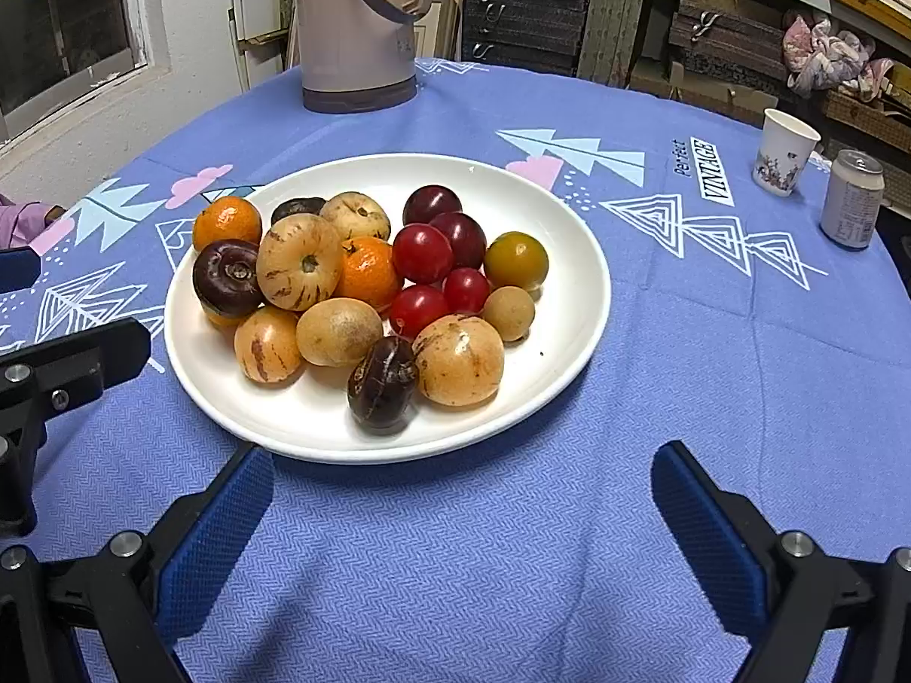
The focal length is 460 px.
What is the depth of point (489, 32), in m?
1.291
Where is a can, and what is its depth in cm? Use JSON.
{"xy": [842, 218], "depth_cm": 33.9}
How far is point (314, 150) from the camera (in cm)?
44.0
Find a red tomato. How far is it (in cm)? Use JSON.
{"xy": [423, 259], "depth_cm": 23.6}
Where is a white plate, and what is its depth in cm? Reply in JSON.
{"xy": [302, 419], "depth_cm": 20.9}
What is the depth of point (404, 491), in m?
0.194
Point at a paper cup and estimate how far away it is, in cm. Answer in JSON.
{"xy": [788, 140], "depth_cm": 37.5}
